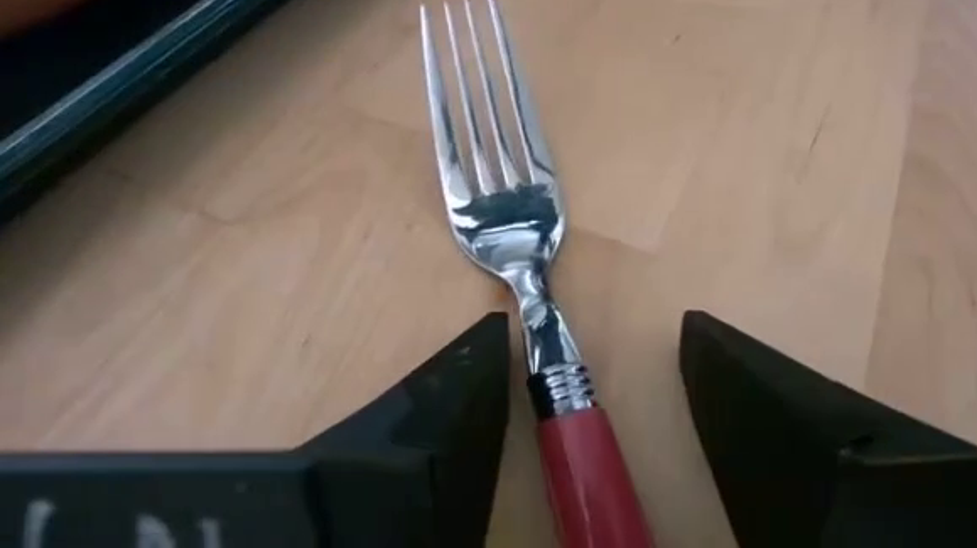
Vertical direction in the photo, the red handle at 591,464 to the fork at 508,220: up.
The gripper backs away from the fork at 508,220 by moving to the right.
